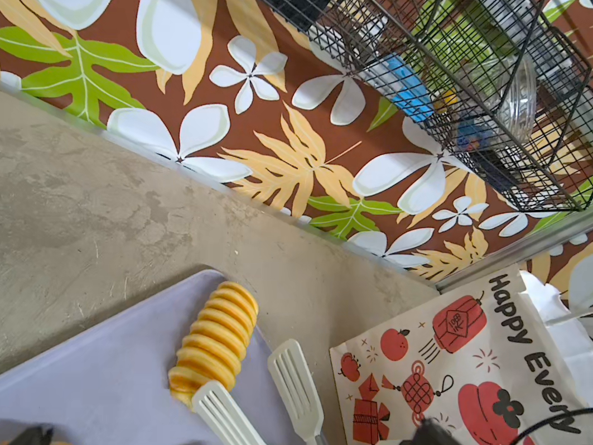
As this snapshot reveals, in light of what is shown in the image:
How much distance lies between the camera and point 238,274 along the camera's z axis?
0.507m

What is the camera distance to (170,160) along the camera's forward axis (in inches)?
21.96

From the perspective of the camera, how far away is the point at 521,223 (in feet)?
2.773

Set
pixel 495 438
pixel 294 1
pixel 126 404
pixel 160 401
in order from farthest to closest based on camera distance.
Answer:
pixel 495 438
pixel 160 401
pixel 126 404
pixel 294 1

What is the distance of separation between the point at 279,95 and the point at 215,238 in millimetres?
201

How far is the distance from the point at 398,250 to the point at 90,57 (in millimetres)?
679

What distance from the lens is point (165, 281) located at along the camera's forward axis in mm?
418

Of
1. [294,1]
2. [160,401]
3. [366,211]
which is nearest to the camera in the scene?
[294,1]

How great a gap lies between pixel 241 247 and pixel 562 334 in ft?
1.187

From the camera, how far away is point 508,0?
43.5cm

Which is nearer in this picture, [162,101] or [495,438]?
[495,438]

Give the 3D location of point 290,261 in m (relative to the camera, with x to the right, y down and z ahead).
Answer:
(-0.014, 0.059, 0.605)

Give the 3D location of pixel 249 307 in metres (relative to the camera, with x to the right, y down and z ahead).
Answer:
(-0.058, 0.093, 0.432)

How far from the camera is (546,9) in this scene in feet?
1.615

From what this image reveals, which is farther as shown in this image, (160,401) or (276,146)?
(276,146)

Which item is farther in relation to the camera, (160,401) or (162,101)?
(162,101)

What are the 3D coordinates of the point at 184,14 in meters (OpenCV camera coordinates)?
(-0.127, -0.217, 0.411)

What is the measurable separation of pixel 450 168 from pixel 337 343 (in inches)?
13.18

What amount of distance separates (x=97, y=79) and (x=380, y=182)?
469mm

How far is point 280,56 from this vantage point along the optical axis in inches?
18.61

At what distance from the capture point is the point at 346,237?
790 mm

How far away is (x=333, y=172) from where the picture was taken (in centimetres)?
64.3

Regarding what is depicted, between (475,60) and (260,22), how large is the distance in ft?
0.864
